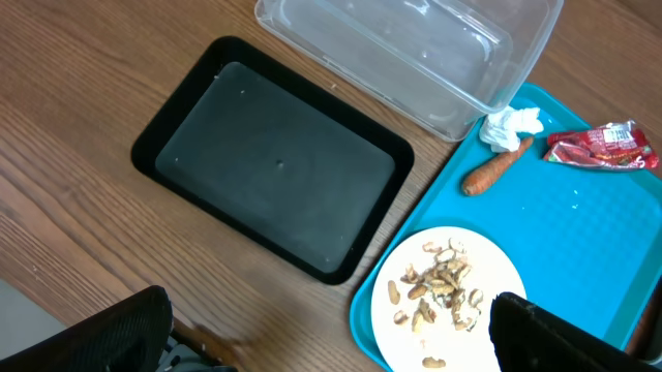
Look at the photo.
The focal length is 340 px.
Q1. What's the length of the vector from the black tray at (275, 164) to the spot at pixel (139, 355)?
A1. It's about 0.324 m.

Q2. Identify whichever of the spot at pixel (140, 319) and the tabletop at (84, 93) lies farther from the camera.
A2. That would be the tabletop at (84, 93).

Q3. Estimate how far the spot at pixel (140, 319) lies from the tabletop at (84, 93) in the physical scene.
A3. I'd say 0.413 m.

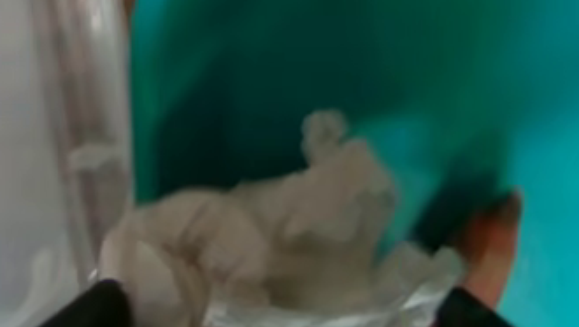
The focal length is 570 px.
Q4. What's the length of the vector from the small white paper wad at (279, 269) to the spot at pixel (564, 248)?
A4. It's about 0.064 m.

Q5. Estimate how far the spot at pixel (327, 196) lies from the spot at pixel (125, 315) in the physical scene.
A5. I'd say 0.038 m.

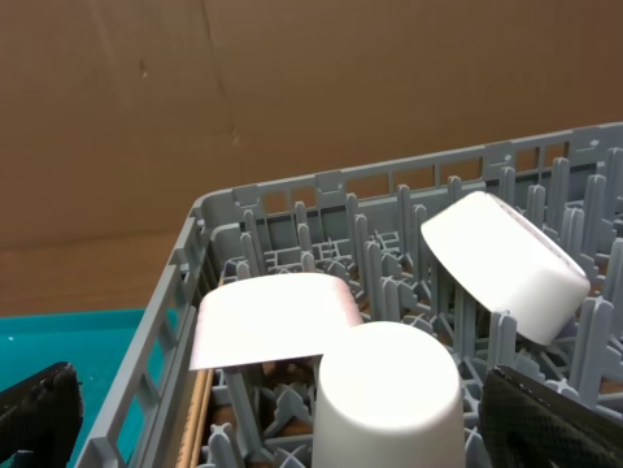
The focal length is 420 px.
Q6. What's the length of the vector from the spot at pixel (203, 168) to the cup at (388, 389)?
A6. It's about 0.496 m.

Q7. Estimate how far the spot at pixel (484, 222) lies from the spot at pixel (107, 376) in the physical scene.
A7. I'd say 0.335 m.

